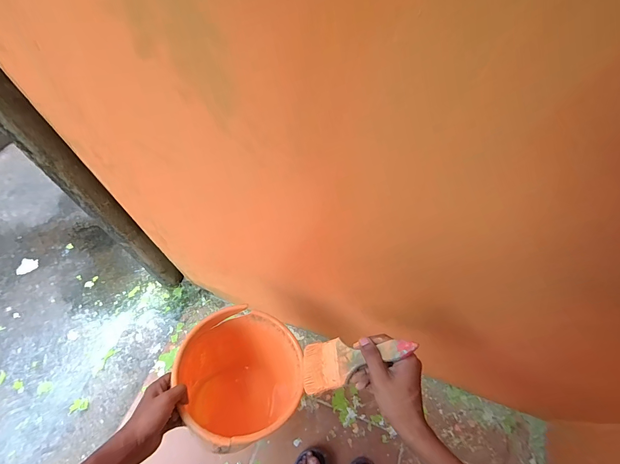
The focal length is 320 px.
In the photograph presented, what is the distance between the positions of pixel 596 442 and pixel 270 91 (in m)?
1.05

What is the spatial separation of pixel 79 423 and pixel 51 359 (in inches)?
14.96

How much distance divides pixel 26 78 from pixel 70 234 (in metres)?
1.40

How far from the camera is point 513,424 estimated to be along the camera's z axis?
0.99m

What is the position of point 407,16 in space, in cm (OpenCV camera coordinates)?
(13.3, -29.3, 43.0)

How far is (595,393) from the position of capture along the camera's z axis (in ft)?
2.47

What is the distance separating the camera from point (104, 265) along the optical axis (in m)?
1.46

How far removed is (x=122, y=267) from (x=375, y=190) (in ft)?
4.24

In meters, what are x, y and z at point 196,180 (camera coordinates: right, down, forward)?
(-0.232, -0.105, 0.646)

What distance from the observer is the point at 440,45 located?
41.7 cm

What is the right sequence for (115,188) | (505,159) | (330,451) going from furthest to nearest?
(330,451)
(115,188)
(505,159)

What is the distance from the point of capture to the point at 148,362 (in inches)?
40.87

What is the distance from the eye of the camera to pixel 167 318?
3.674ft

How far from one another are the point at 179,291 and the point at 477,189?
1.04 m

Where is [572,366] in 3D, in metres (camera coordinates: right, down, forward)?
(0.633, 0.325, 0.763)

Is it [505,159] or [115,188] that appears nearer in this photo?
[505,159]

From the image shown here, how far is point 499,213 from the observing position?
43.4 cm

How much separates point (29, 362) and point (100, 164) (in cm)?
117.5

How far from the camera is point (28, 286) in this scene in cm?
140.4

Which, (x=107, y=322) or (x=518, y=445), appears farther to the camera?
(x=107, y=322)

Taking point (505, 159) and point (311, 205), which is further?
point (311, 205)

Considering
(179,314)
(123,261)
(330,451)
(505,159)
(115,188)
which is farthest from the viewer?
(123,261)

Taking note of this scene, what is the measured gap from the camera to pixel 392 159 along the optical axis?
0.56 m
